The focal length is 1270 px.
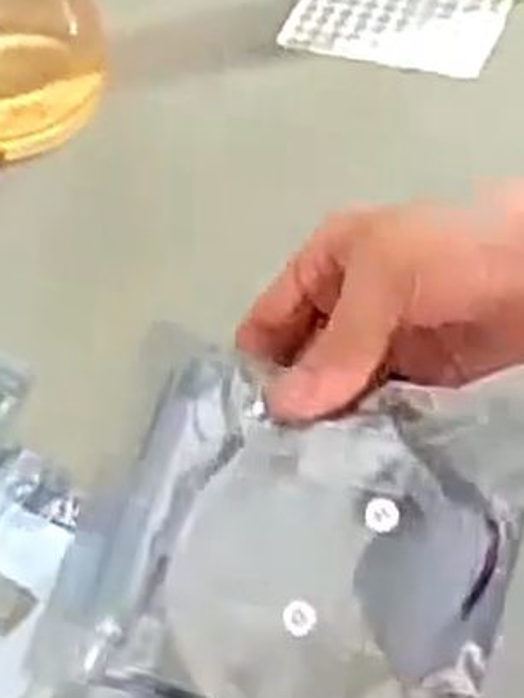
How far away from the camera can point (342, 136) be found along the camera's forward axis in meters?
0.758

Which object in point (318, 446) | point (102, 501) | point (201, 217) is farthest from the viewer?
point (201, 217)

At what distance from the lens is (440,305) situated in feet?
1.380

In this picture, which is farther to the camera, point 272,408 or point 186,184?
point 186,184

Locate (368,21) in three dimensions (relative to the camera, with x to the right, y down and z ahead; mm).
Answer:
(66, -203, 783)

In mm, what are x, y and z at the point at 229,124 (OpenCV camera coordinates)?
(-20, -135, 759)

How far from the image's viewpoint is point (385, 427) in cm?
41.0

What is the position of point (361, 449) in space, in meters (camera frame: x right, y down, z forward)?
(0.032, 0.032, 0.408)

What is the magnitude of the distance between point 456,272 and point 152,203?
13.92 inches

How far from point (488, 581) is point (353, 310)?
0.327 ft

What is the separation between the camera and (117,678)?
0.420 metres

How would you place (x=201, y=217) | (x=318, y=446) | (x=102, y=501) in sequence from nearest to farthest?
(x=318, y=446) → (x=102, y=501) → (x=201, y=217)

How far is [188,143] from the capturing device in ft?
2.463

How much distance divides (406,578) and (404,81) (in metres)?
0.429

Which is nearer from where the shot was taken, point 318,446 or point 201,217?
point 318,446

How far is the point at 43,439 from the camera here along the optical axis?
58.6 cm

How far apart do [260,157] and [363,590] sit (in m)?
0.413

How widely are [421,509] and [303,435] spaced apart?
4.8 centimetres

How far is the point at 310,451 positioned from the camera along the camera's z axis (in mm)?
416

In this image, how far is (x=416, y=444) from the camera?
0.404 m

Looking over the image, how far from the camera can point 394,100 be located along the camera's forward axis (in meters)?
0.754

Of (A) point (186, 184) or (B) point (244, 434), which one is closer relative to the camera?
(B) point (244, 434)

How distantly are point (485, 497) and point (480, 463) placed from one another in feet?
0.037
